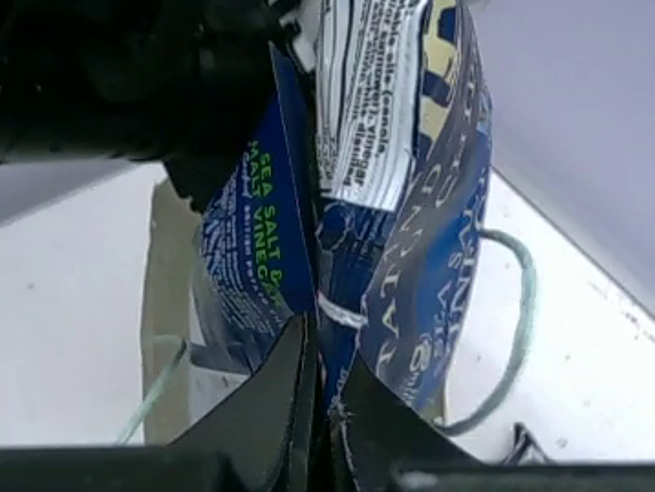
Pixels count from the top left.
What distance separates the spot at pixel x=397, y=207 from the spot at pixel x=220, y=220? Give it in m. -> 0.05 m.
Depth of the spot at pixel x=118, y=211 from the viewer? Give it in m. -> 0.73 m.
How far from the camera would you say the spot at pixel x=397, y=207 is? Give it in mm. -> 116 mm.
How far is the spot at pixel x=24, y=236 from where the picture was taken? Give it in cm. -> 71 cm.
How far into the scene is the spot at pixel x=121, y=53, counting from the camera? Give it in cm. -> 20 cm.
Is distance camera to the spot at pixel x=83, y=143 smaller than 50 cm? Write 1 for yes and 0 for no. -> 1
